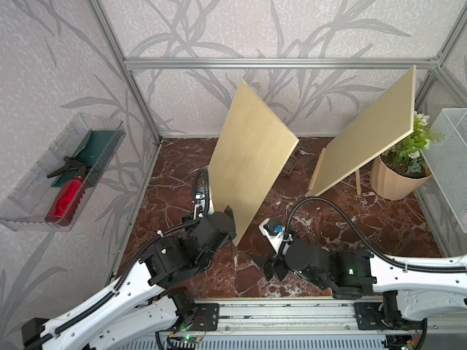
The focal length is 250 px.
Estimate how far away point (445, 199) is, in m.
0.784
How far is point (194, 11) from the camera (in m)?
0.839
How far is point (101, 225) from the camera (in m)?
0.867
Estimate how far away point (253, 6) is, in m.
0.834
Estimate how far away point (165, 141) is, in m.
1.220
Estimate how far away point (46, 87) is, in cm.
65.0
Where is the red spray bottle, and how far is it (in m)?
(63, 209), 0.571 m
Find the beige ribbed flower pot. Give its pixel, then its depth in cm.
(387, 183), 92.4 cm
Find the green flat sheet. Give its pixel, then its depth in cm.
(96, 147), 77.6 cm
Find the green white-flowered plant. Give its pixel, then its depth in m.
(407, 157), 0.942 m
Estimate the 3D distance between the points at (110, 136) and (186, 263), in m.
0.471
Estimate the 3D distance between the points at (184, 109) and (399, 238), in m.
1.023
